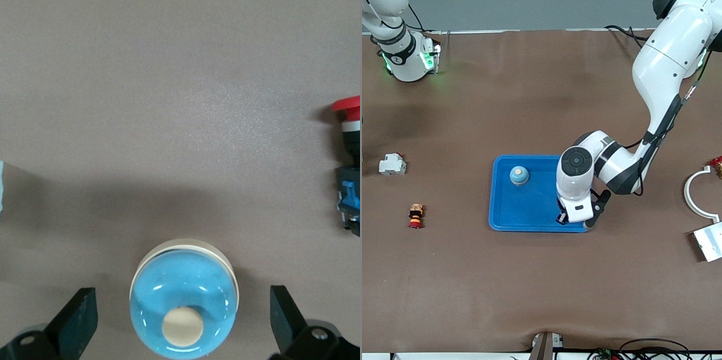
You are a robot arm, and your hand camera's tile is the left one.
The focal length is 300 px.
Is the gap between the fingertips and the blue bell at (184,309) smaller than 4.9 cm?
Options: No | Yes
Yes
